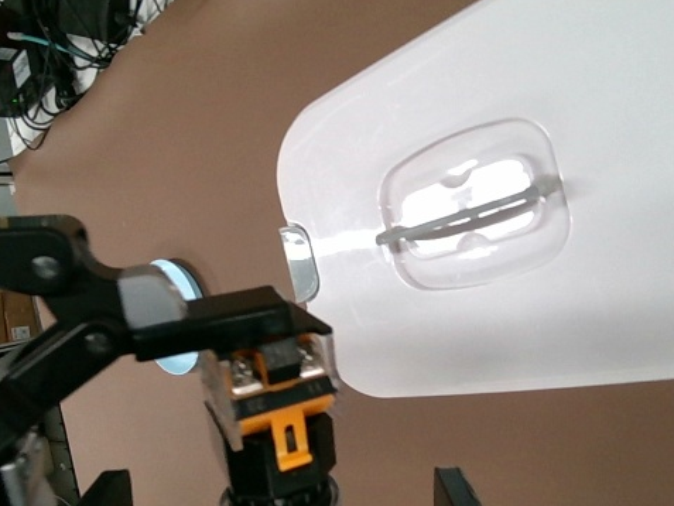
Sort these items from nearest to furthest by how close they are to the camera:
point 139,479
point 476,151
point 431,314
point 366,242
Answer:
point 476,151, point 431,314, point 366,242, point 139,479

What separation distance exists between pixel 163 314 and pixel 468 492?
0.10m

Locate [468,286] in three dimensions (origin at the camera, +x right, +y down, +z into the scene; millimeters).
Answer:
(87, 22, 364)

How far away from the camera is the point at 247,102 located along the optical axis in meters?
0.70

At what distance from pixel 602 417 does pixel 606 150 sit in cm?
26.0

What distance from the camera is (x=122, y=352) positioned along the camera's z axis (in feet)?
0.53

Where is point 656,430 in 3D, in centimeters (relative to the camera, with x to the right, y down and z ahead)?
(25.3, 14.1, 43.2)

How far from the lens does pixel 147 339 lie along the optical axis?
16.1 cm

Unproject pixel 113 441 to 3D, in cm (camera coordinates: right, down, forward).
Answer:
(-45.2, 38.2, 106.8)

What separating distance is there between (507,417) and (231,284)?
1.358ft

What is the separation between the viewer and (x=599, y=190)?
305mm

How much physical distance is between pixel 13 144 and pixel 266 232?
0.87m

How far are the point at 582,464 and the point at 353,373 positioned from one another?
0.725ft

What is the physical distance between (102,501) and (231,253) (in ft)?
2.09

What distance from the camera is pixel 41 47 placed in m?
1.00

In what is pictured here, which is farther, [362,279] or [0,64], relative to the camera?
[0,64]

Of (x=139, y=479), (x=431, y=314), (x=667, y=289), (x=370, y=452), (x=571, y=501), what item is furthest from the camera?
(x=139, y=479)

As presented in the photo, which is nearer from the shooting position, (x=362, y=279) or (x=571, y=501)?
(x=362, y=279)

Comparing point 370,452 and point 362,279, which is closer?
point 362,279

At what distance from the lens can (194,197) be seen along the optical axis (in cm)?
79.7

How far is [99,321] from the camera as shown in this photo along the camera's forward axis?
6.17 inches

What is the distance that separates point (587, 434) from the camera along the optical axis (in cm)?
46.6

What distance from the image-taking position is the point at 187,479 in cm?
89.8
